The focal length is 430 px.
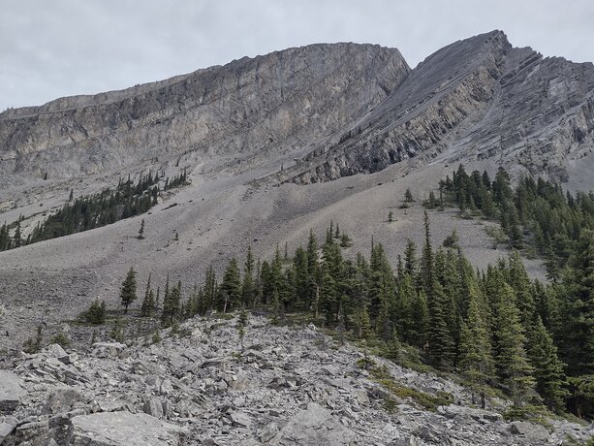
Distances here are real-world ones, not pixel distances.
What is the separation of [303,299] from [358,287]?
1502cm

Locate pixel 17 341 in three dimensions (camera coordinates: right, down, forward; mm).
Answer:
(-34284, 14627, 51370)

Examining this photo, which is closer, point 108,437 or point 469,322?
point 108,437

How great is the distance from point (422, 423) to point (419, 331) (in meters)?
33.3

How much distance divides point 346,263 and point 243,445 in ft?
177

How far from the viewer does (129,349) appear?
3914 centimetres

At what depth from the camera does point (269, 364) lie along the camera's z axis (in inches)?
1208

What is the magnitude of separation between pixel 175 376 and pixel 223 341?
1631cm

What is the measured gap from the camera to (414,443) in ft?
55.7

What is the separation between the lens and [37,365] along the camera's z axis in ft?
73.5

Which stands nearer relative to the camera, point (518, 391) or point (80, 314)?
point (518, 391)

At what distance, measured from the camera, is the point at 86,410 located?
577 inches

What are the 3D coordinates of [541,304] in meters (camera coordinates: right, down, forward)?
(28.51, 9.65, 51.70)

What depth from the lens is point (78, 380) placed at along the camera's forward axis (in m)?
21.6

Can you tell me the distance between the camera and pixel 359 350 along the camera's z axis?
41.0m

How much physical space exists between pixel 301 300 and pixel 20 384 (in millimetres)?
55179

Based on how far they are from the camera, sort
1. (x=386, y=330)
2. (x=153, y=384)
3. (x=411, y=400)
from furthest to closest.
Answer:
(x=386, y=330) > (x=411, y=400) > (x=153, y=384)

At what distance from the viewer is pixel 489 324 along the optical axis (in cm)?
4507

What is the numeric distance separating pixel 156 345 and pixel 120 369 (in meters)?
16.4

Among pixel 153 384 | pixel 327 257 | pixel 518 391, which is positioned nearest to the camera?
pixel 153 384

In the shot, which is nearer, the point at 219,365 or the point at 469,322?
the point at 219,365

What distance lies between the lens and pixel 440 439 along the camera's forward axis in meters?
18.8

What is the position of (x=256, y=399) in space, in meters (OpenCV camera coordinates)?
(-2.04, 8.76, 21.22)
